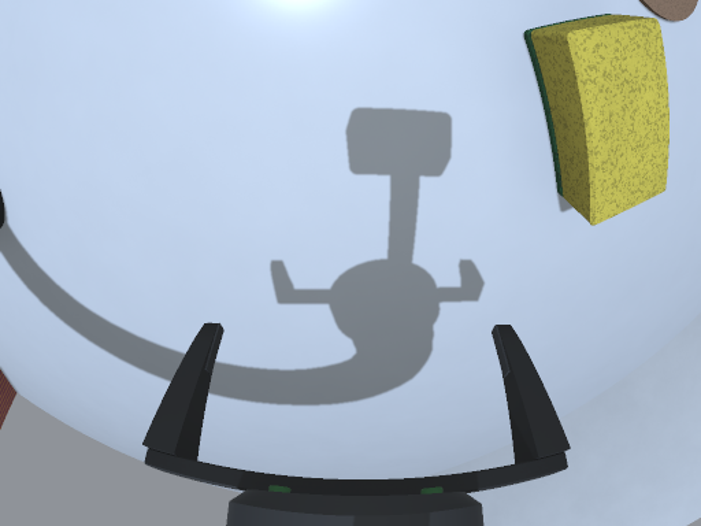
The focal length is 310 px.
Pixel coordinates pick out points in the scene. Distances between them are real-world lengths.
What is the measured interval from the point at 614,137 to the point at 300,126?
5.78 inches

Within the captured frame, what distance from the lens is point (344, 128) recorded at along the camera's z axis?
5.43 inches

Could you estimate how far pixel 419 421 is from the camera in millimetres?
345

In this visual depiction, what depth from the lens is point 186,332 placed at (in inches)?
9.17

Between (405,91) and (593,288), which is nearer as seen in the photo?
(405,91)

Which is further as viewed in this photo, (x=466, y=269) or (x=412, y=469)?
(x=412, y=469)

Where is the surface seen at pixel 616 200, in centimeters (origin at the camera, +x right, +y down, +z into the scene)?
(13.5, -3.2, 11.6)

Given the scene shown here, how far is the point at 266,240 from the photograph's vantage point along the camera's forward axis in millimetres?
177

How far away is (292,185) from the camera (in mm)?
156

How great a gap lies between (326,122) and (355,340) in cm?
16.1

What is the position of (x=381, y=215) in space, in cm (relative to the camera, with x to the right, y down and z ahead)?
(1.7, -2.6, 16.8)

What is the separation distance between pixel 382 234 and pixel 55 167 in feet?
0.733

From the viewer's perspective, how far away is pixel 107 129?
127 millimetres

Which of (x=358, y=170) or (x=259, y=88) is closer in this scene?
(x=259, y=88)

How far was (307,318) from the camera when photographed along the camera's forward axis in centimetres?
22.0

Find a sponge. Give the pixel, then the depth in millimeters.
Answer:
(604, 110), 90 millimeters

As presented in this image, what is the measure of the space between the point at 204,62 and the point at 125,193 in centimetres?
9.5

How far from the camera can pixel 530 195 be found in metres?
0.159
